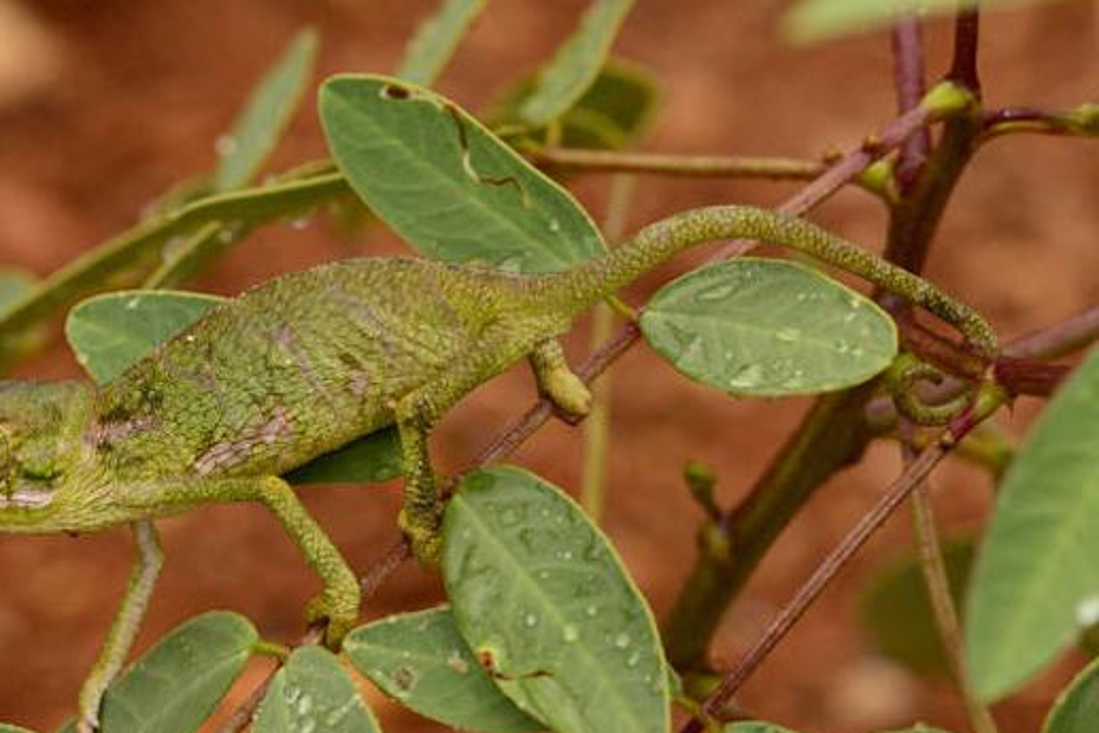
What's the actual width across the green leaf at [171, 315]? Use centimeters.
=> 1.5 cm
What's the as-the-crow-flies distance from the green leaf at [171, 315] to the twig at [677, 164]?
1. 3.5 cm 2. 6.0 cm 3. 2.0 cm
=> 2
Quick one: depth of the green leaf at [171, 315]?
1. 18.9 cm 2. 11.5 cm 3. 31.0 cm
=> 3
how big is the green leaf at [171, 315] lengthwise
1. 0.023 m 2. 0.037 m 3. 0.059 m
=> 2
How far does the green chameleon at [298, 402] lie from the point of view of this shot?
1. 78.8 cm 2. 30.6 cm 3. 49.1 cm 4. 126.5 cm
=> 2
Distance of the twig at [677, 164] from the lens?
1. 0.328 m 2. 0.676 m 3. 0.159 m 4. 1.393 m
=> 1
